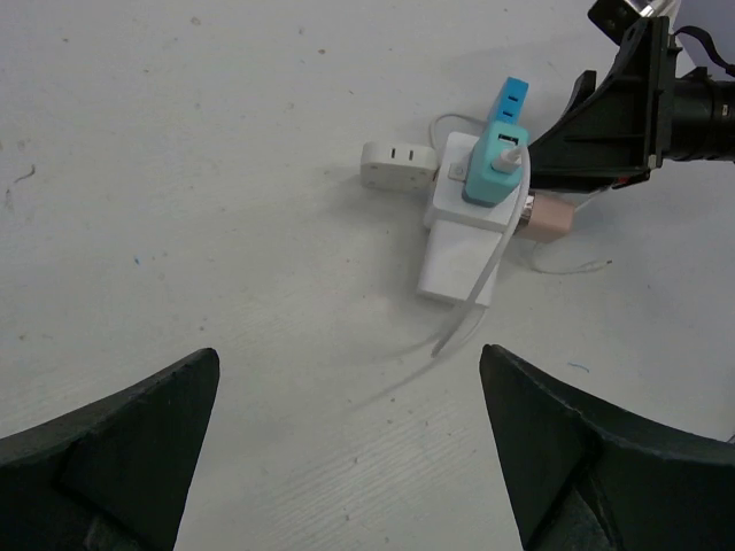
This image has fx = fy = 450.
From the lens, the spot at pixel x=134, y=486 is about 9.4 centimeters away.
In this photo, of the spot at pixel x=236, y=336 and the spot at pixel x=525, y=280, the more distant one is the spot at pixel x=525, y=280.
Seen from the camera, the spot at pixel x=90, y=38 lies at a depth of 33.6 centimeters.
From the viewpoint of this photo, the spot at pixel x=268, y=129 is 36.3 centimeters away.
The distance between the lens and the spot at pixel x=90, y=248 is 29.3 centimeters.
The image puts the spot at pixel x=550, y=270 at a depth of 41.8 centimeters.
